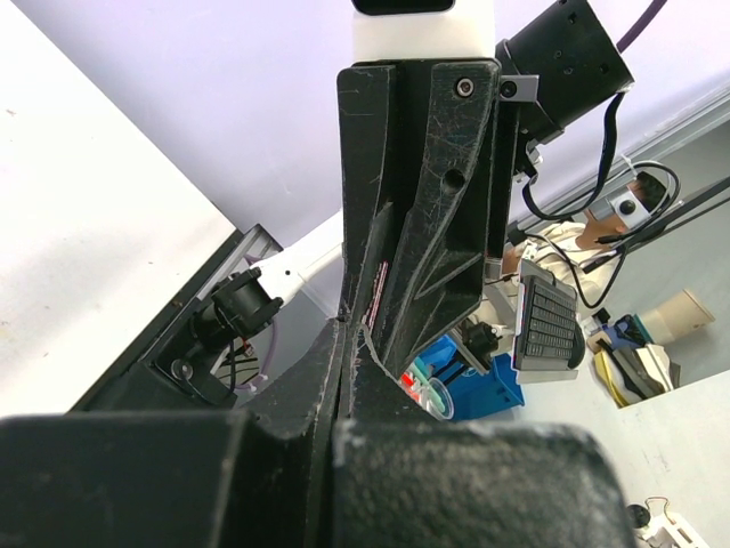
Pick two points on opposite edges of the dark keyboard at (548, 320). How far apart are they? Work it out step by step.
Actual size ≈ 12.2 cm
Edges: (544, 357), (552, 286)
Size in pixels = sqrt((552 - 544)^2 + (357 - 286)^2) = 71 px
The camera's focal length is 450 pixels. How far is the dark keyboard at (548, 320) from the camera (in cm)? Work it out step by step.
Distance = focal length * actual size / size in pixels = 450 * 12.2 / 71 = 77.3 cm
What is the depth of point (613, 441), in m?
2.281
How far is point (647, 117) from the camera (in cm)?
66.8
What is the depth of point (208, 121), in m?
0.774
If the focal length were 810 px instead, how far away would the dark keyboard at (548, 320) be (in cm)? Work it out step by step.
Distance = focal length * actual size / size in pixels = 810 * 12.2 / 71 = 139.2 cm
